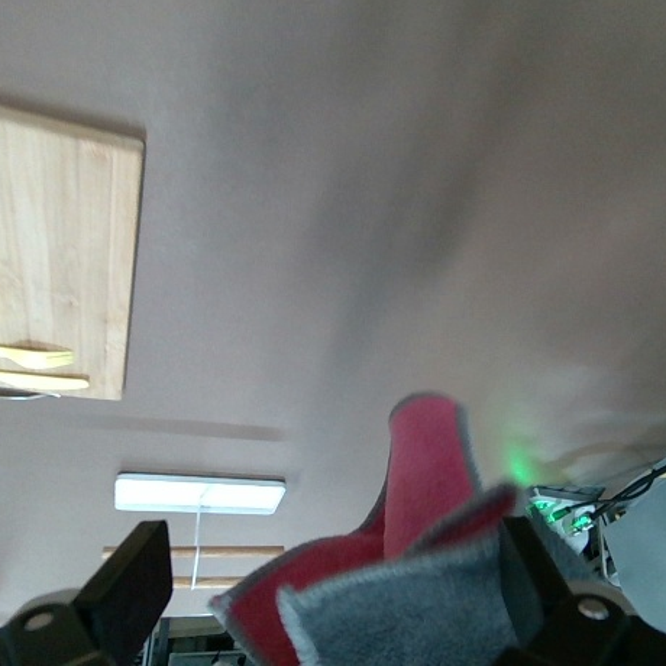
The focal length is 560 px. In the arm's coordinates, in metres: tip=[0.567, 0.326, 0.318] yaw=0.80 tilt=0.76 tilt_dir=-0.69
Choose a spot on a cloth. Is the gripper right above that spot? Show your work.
Cloth: pixel (400, 579)
Going straight down, the gripper lands at: (313, 45)
Error right in the picture ~ 0.018 m
Error up in the picture ~ -0.016 m
Picture right, in the arm's axes = (cos(yaw), sin(yaw)) = (cos(0.80), sin(0.80)) = (0.697, 0.717)
Picture up, in the arm's axes = (-sin(yaw), cos(yaw)) = (-0.717, 0.697)
Move = error right * picture right + error up * picture up = 0.018 * (0.697, 0.717) + (-0.016) * (-0.717, 0.697) = (0.024, 0.002) m
New position = tip + move = (0.567, 0.326) + (0.024, 0.002) = (0.591, 0.328) m
Length of the move = sqrt(0.024**2 + 0.002**2) = 0.024 m
Lined up (within 0.02 m)? 0.024 >= 0.02, so no
